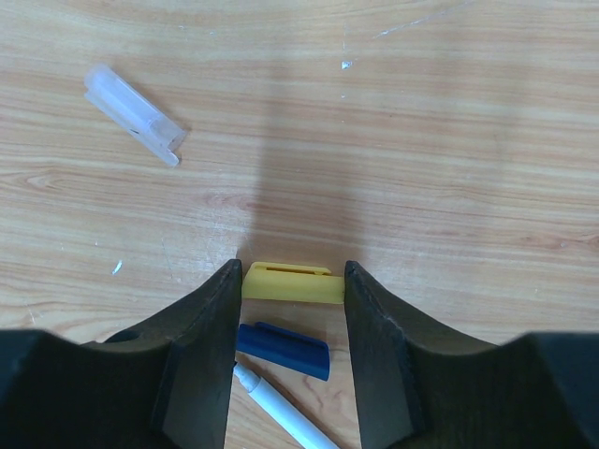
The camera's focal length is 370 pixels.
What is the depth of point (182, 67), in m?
0.142
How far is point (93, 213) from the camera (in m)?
0.152
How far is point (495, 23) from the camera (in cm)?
13.6
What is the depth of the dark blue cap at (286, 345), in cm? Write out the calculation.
Actual size: about 1.4 cm
Edges: (280, 364), (291, 331)
Size in pixels = sqrt((291 - 280)^2 + (364 - 331)^2) = 35 px
Depth = focal length * actual size / size in pixels = 370 * 1.4 / 35 = 14.8 cm
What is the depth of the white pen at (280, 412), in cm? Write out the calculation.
Actual size: about 1.0 cm
Edges: (274, 420), (290, 403)
Size in pixels = sqrt((290 - 274)^2 + (420 - 403)^2) = 23 px
Depth = focal length * actual size / size in pixels = 370 * 1.0 / 23 = 16.1 cm
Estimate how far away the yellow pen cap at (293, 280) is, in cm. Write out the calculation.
Actual size: about 1.5 cm
Edges: (292, 301), (294, 265)
Size in pixels = sqrt((294 - 292)^2 + (301 - 265)^2) = 36 px
Depth = focal length * actual size / size in pixels = 370 * 1.5 / 36 = 15.4 cm
